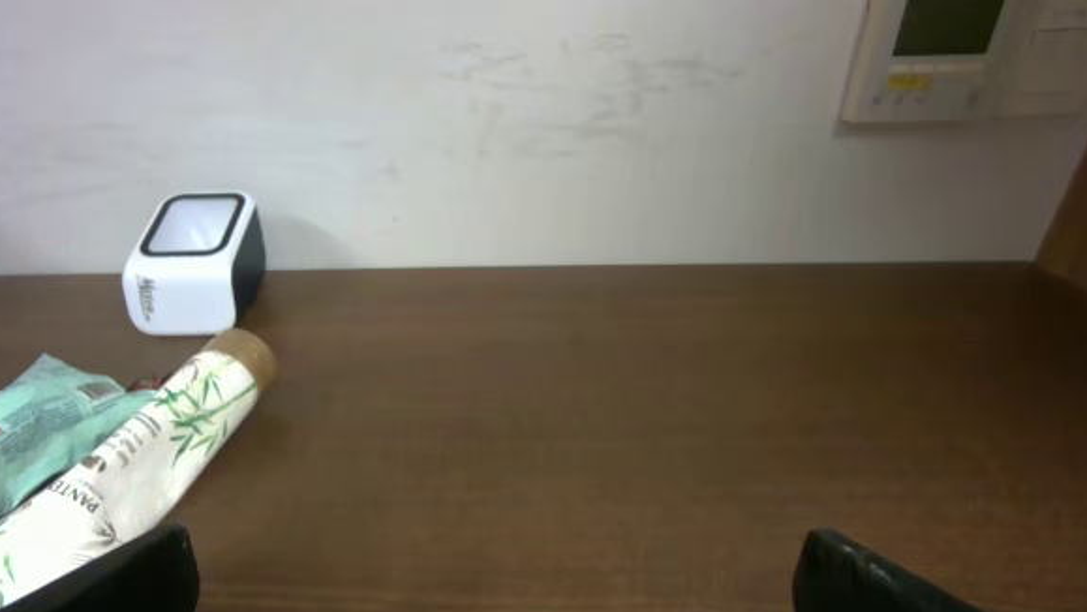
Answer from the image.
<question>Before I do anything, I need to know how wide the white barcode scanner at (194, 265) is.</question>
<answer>11.6 cm</answer>
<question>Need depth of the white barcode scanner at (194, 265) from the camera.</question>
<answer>49.2 cm</answer>
